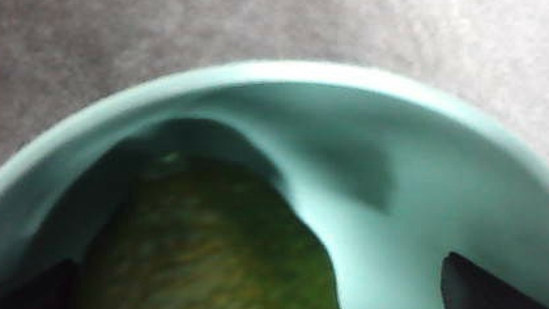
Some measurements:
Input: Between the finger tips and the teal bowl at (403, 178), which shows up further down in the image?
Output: the finger tips
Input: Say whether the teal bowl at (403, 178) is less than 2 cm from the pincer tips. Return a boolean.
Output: false
